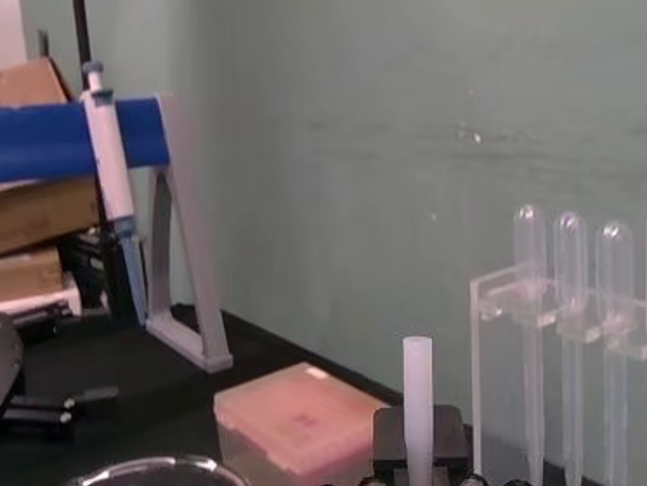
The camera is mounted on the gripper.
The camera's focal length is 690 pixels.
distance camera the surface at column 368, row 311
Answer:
around 1084 millimetres
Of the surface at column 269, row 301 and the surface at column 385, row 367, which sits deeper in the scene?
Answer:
the surface at column 269, row 301
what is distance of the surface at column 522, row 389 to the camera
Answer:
around 319 millimetres
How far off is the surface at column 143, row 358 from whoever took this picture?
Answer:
around 738 millimetres
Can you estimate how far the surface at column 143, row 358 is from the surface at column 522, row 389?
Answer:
around 506 millimetres
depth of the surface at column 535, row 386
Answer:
around 311 millimetres
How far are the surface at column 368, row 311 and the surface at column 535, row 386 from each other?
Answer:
around 775 millimetres
